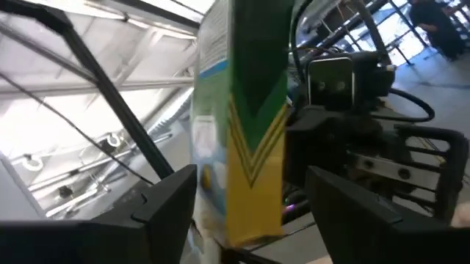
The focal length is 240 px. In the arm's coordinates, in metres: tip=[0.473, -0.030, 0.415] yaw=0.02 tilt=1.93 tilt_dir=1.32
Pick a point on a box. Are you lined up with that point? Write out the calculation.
Box: at (247, 139)
Where the gripper would land, going straight down: (256, 174)
Gap right in the picture ≈ 0.005 m, after correcting for the viewing angle (in raw pixels, the point is left of the landing spot)
Gap up in the picture ≈ -0.017 m, after correcting for the viewing angle (in raw pixels, the point is above the landing spot)
Picture right, in the arm's axes = (cos(yaw), sin(yaw)) = (cos(0.02), sin(0.02)) = (1.000, 0.020)
Picture up, in the arm's axes = (-sin(yaw), cos(yaw)) = (-0.020, 1.000)
Move = gap right × picture right + gap up × picture up = 0.005 × (1.000, 0.020) + (-0.017) × (-0.020, 1.000) = (0.005, -0.017) m
Goal = tip + move = (0.473, -0.030) + (0.005, -0.017) = (0.478, -0.047) m
Distance to move = √(0.005² + (-0.017)²) = 0.018 m
Lined up (within 0.02 m)? 0.018 < 0.02, so yes
